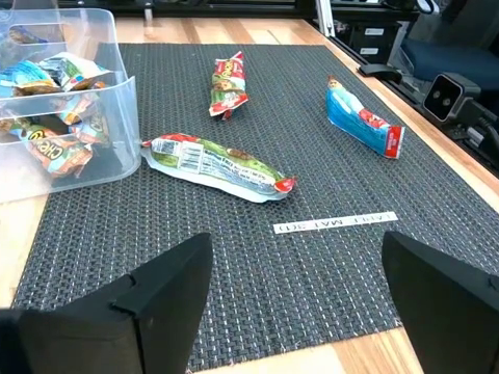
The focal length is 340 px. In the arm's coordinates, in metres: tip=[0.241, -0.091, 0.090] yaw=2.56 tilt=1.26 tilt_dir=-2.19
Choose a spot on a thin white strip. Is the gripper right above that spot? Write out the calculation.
Thin white strip: pixel (388, 216)
Going straight down, the gripper lands: below the image
Offset right in the image ≈ 0.098 m
Offset up in the image ≈ 0.129 m
Image right, in the arm's axes = (cos(yaw), sin(yaw)) = (cos(2.56), sin(2.56)) = (-0.836, 0.549)
Image up, in the arm's axes = (-sin(yaw), cos(yaw)) = (-0.549, -0.836)
Move = offset right × image right + offset up × image up = 0.098 × (-0.836, 0.549) + 0.129 × (-0.549, -0.836) = (-0.153, -0.054) m
Target = tip + move = (0.241, -0.091) + (-0.153, -0.054) = (0.088, -0.145) m
Length of the move = √((-0.153)² + (-0.054)²) = 0.162 m
Lined up (within 0.02 m)? 0.162 ≥ 0.02, so no
